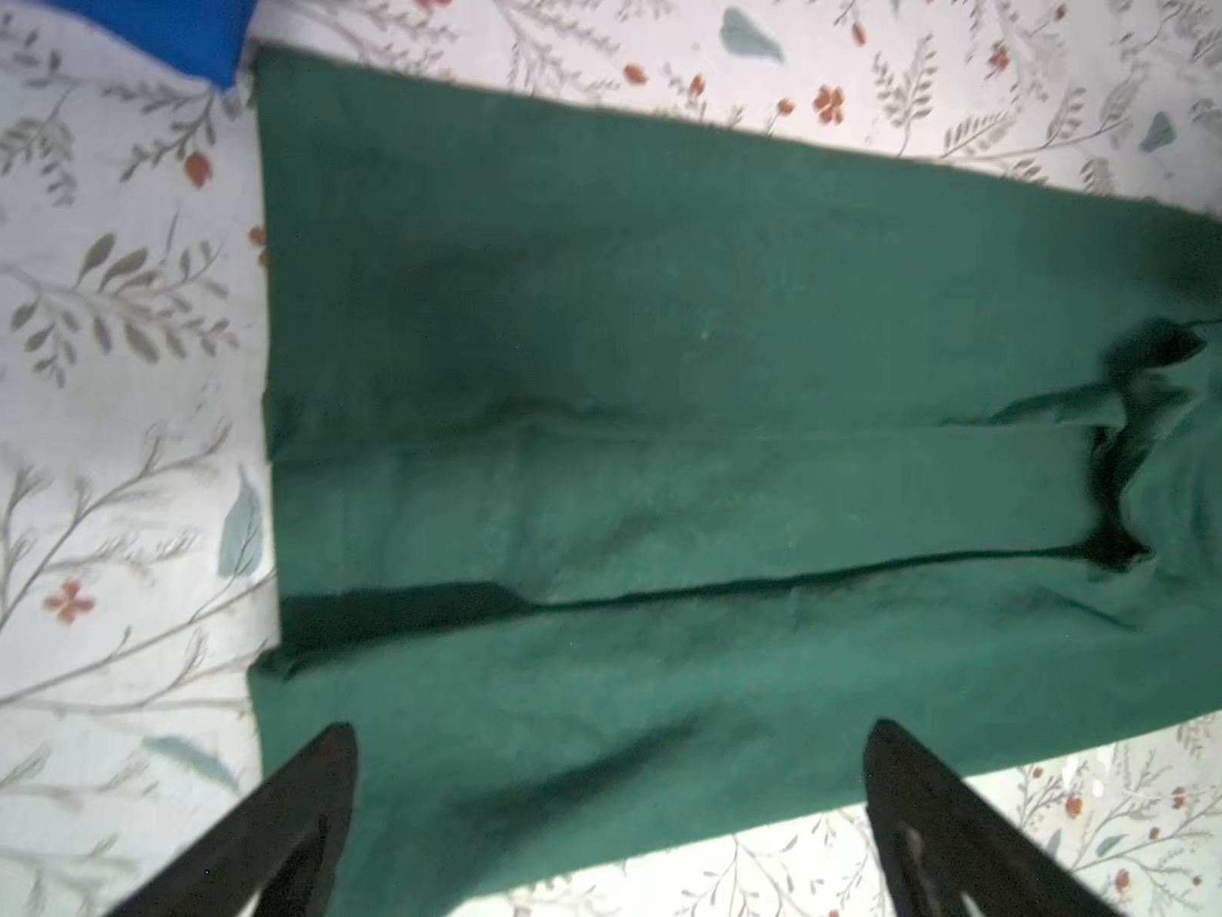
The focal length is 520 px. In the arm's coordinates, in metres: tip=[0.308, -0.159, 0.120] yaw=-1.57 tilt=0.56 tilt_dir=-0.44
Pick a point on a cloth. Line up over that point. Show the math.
Cloth: at (752, 437)
Where the gripper would land: (534, 619)
Gap right in the picture ≈ 0.091 m
Gap up in the picture ≈ 0.063 m
Picture right, in the arm's axes = (cos(yaw), sin(yaw)) = (cos(-1.57), sin(-1.57)) = (0.001, -1.000)
Picture up, in the arm's axes = (-sin(yaw), cos(yaw)) = (1.000, 0.001)
Move = gap right · picture right + gap up · picture up = 0.091 · (0.001, -1.000) + 0.063 · (1.000, 0.001) = (0.063, -0.091) m
New position = tip + move = (0.308, -0.159) + (0.063, -0.091) = (0.371, -0.250) m
Distance to move = √(0.063² + (-0.091)²) = 0.111 m
Lined up to begin with (within 0.02 m)? 0.111 ≥ 0.02, so no
